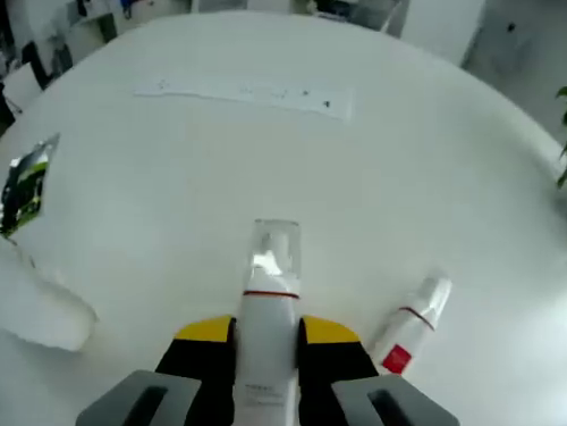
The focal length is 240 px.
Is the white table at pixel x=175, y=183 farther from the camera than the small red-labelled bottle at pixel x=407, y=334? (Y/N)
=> Y
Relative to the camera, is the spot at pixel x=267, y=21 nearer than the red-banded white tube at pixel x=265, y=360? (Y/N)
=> N
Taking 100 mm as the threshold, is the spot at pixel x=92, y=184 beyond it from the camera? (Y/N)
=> Y
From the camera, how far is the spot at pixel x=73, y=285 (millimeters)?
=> 129
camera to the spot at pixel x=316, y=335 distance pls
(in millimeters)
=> 88
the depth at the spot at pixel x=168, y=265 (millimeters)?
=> 151
